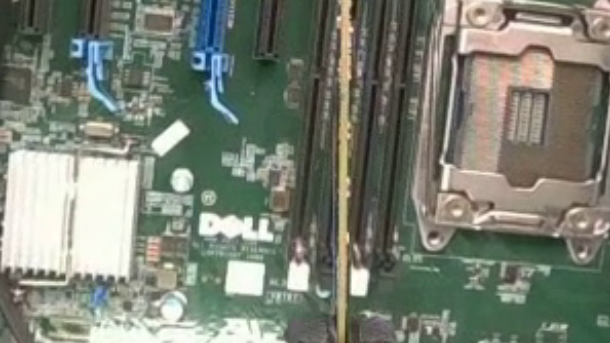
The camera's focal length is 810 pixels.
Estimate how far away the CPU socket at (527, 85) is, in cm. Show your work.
Physical size ~ 8.2 cm
Endpoints: (513, 230), (536, 3)
Size in pixels = sqrt((536 - 513)**2 + (230 - 3)**2) = 228 px
Distance from the camera = focal length * physical size / size in pixels = 810 * 8.2 / 228 = 29.1 cm
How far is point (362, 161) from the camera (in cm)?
28.9
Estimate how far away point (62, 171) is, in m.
0.28
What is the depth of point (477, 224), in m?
0.29
